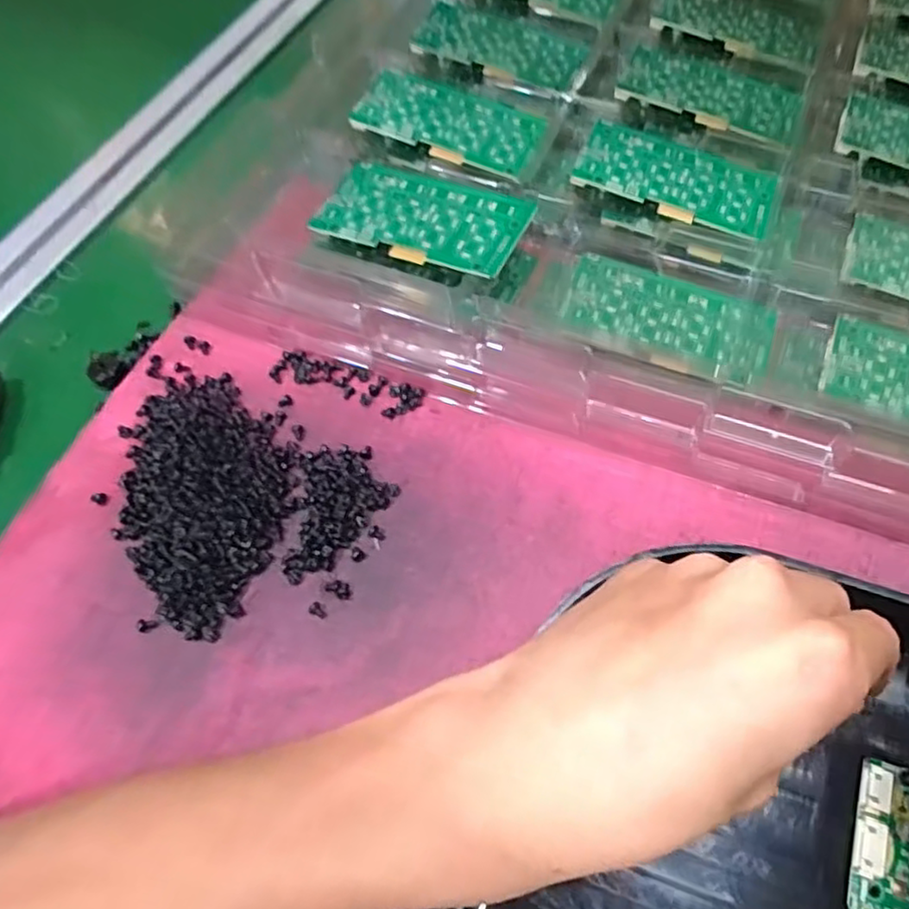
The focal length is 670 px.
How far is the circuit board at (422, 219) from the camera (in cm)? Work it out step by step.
Edge pixels: (328, 198), (518, 244)
Actual size ≈ 8.8 cm
Size in the image = √((518 - 328)² + (244 - 198)²) = 195 px
Distance from the camera = focal length × actual size / size in the image = 670 × 8.8 / 195 = 30.2 cm
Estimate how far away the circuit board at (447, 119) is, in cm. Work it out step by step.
Edge pixels: (361, 96), (537, 156)
Actual size ≈ 9.4 cm
Size in the image = √((537 - 361)² + (156 - 96)²) = 186 px
Distance from the camera = focal length × actual size / size in the image = 670 × 9.4 / 186 = 33.9 cm
